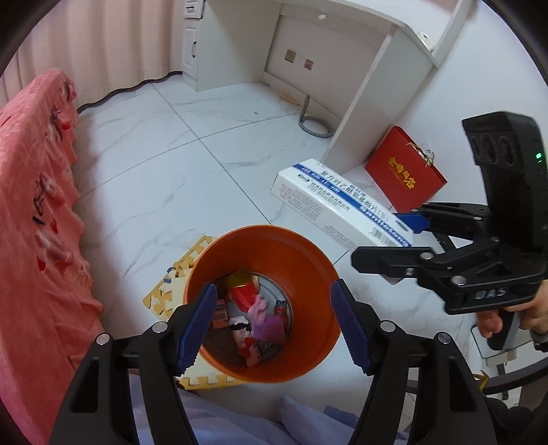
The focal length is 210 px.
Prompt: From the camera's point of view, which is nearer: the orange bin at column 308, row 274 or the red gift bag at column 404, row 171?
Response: The nearer one is the orange bin.

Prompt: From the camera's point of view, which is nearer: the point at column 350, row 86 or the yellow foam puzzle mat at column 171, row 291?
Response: The nearer one is the yellow foam puzzle mat at column 171, row 291.

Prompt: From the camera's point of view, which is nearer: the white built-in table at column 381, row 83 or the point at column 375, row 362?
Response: The nearer one is the point at column 375, row 362.

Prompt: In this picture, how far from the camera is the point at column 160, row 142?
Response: It's roughly 81.5 cm from the lens.

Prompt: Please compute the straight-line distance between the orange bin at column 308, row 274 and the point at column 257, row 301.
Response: Close to 17.2 cm.

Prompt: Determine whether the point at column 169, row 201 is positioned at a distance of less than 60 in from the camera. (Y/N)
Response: Y.

